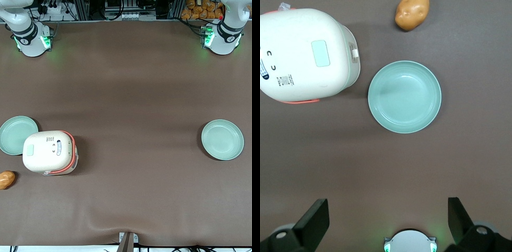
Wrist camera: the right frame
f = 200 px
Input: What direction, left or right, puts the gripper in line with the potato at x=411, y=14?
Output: right
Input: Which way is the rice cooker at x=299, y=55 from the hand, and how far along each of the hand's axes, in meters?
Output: left by 0.179 m, up by 0.154 m and forward by 0.228 m
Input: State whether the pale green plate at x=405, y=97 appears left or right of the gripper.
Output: right
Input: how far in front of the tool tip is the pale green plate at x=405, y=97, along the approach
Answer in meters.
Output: 0.424 m
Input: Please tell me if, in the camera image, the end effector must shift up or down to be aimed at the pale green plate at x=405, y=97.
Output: up
